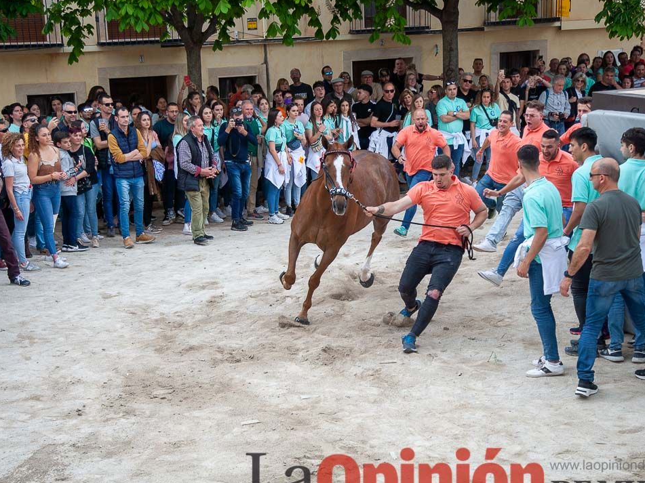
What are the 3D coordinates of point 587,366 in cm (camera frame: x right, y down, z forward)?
(210, 99, 710)

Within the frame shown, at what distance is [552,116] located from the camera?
56.8 feet

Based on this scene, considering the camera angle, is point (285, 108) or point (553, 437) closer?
point (553, 437)

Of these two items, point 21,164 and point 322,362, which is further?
point 21,164

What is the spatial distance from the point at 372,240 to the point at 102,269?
3575 mm

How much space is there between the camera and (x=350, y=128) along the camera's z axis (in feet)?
49.7

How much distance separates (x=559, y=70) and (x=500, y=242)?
25.9 feet

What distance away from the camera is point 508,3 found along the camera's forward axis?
56.7 ft

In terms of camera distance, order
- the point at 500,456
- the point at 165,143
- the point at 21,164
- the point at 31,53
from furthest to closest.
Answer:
1. the point at 31,53
2. the point at 165,143
3. the point at 21,164
4. the point at 500,456

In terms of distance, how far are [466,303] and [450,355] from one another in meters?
1.66

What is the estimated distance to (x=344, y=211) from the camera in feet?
29.1

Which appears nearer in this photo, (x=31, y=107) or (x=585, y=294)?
(x=585, y=294)

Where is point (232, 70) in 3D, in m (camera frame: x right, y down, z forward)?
(-2.05, -3.89, 20.30)

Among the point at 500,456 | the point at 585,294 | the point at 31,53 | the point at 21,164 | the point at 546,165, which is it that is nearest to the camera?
the point at 500,456

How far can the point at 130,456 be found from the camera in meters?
6.38

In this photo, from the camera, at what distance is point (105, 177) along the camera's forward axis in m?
12.9

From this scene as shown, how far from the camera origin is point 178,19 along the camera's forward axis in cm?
1577

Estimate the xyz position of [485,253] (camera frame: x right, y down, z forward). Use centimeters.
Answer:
(214, 15, 1178)

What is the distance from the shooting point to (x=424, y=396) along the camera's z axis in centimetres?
738

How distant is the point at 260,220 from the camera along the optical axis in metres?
14.6

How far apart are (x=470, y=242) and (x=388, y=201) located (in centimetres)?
268

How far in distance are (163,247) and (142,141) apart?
157 cm

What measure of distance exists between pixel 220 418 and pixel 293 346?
1873 millimetres
